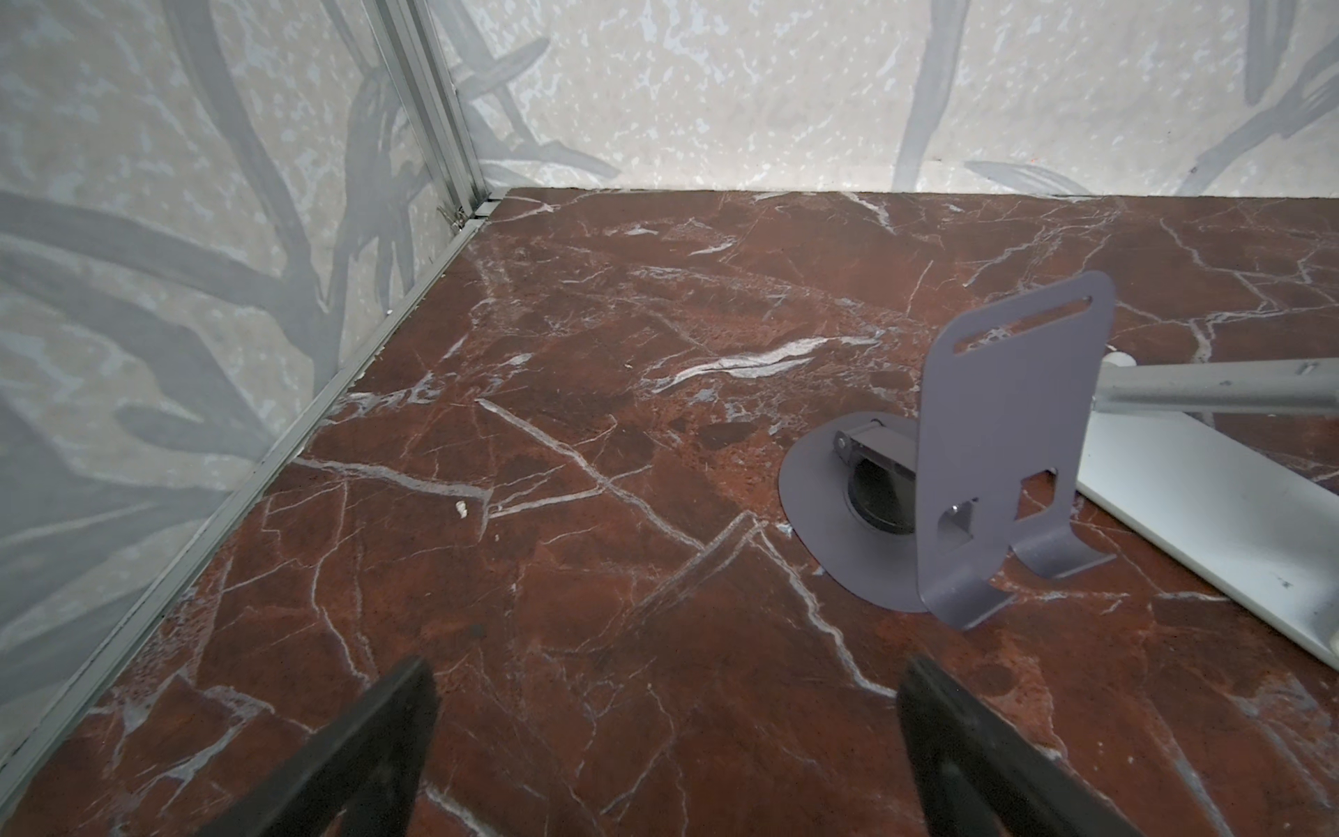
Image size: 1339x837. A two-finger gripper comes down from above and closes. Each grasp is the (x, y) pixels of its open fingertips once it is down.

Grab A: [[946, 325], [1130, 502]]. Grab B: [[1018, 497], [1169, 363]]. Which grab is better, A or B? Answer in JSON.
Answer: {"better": "A", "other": "slips"}

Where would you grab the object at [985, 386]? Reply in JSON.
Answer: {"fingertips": [[849, 359], [1130, 478]]}

